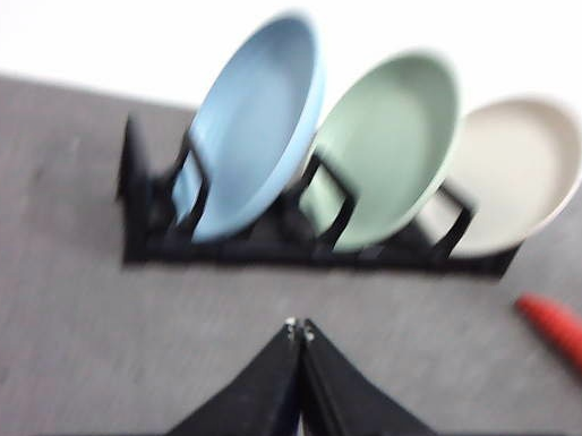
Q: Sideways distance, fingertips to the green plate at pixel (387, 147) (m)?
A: right: 0.086 m
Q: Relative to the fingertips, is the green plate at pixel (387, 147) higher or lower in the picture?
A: higher
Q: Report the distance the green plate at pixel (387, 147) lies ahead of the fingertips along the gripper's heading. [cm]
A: 38.4 cm
